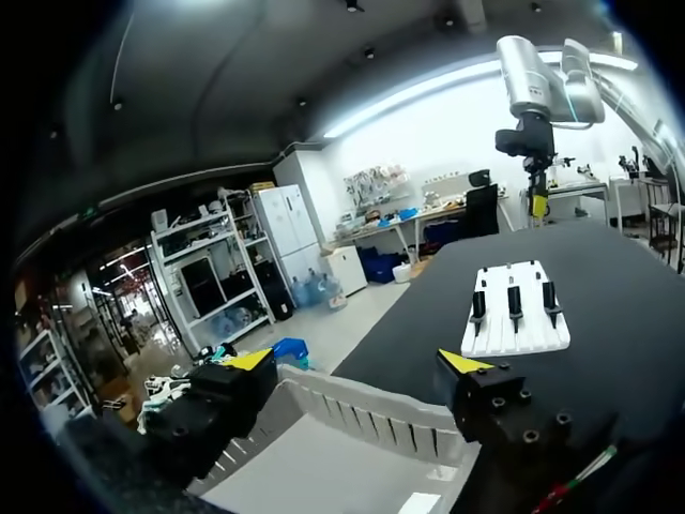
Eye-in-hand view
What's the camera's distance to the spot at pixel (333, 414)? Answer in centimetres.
21.0 centimetres
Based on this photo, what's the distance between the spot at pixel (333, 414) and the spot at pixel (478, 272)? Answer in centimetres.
44.1 centimetres
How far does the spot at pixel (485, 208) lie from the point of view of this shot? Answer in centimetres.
190.8 centimetres
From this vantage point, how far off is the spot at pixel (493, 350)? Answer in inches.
9.5 inches
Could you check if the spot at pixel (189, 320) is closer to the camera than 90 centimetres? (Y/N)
N
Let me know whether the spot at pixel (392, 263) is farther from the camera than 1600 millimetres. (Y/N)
Y
